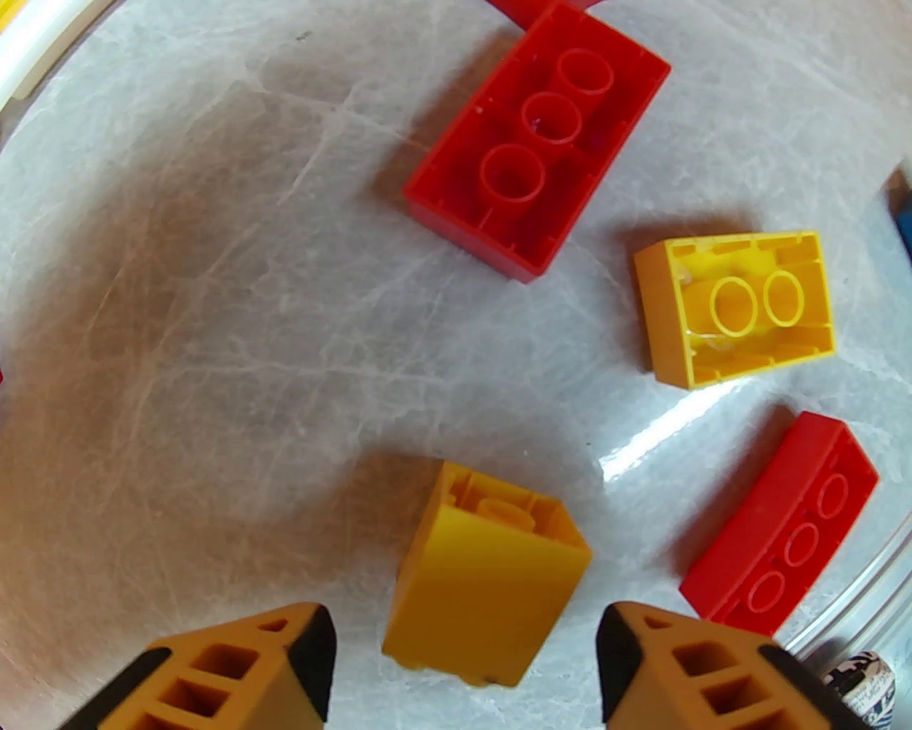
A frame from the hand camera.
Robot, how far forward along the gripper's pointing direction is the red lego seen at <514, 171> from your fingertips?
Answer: 39 mm
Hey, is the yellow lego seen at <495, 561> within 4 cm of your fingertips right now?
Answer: yes
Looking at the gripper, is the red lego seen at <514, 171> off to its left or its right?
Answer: right
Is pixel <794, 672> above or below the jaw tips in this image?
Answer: below
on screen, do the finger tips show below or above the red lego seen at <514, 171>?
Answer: below
